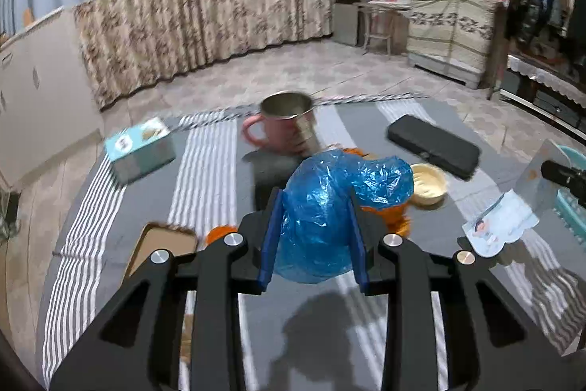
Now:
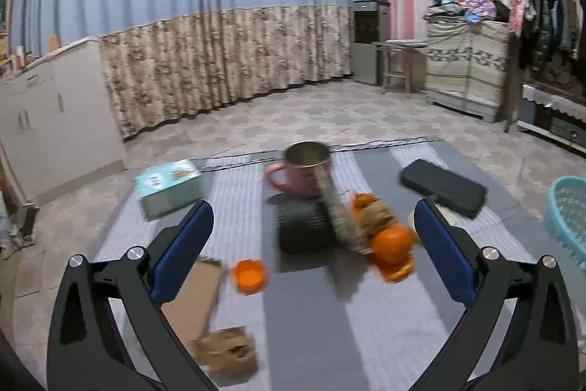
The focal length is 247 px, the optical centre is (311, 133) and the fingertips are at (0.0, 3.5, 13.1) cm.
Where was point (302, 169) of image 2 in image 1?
[281, 121]
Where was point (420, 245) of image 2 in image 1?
[414, 206]
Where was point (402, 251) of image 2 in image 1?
[396, 212]
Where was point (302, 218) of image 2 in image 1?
[282, 175]
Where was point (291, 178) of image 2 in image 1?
[270, 131]
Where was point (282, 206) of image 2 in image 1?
[260, 163]
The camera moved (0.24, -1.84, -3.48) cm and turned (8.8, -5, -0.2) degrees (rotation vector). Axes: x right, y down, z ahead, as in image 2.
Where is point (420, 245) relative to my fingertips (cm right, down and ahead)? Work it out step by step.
Same point in image 1: (414, 206)
Lens distortion: too large to triangulate
Depth ≈ 28.0 cm
Right of the camera ≈ 14.3 cm
Down from the camera ≈ 14.8 cm
Offset = (right, down, depth) - fingertips = (14.3, 14.8, 28.0) - (0.0, 3.5, 13.1) = (14.3, 11.3, 14.9) cm
Would closing now pinch that exact spot? no
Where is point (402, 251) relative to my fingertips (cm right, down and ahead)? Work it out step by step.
Same point in image 1: (396, 212)
Lens distortion: too large to triangulate
Depth ≈ 24.4 cm
Right of the camera ≈ 10.3 cm
Down from the camera ≈ 13.4 cm
Offset = (right, down, depth) - fingertips = (10.3, 13.4, 24.4) - (0.0, 3.5, 13.1) = (10.3, 9.9, 11.3) cm
Would closing now pinch that exact spot? no
